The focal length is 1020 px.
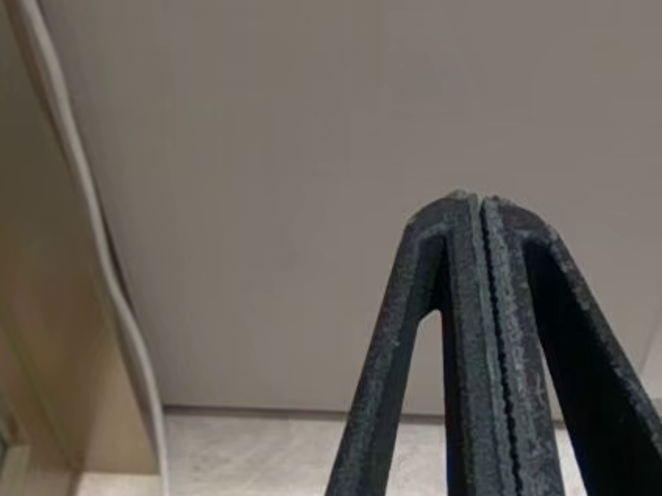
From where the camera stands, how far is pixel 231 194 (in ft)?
2.314

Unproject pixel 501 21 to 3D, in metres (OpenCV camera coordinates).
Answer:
(0.097, -0.128, 0.568)

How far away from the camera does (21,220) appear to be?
2.218 ft

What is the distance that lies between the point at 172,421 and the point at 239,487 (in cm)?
9.1

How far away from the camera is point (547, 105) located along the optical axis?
610 millimetres

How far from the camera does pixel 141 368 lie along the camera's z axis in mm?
816

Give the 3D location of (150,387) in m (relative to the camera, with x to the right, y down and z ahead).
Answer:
(-0.145, 0.114, 0.832)

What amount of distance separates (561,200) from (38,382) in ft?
1.365

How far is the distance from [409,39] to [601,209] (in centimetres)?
18.8

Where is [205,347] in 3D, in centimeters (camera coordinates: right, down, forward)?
(-10.4, 8.3, 85.5)

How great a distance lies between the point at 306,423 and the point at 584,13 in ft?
1.495

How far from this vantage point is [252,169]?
684mm

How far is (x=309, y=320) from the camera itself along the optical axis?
2.663 feet

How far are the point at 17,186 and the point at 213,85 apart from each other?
14.3 centimetres

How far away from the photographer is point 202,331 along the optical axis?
839mm

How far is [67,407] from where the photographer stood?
0.822 meters

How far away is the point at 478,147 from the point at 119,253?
289mm

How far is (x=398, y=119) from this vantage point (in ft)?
2.079
